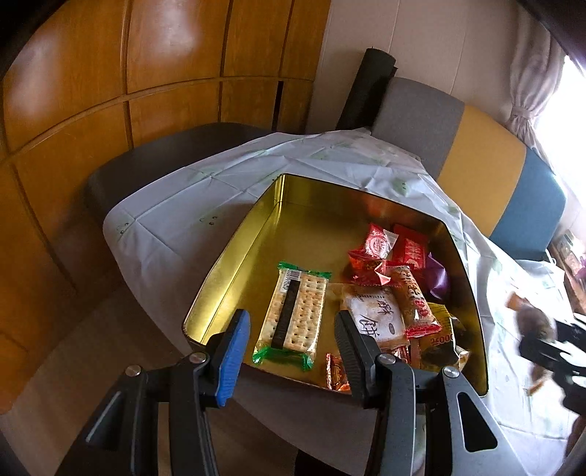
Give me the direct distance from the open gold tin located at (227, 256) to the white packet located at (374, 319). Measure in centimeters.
14.9 centimeters
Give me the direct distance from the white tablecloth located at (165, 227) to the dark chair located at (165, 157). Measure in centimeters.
28.0 centimeters
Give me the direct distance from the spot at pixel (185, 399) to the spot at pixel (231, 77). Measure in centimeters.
98.6 centimeters
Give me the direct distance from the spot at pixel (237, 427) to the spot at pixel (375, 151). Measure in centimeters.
99.2 centimeters
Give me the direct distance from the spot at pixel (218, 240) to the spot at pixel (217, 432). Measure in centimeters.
63.0 centimeters
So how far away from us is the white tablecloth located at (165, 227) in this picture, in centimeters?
28.1 centimeters
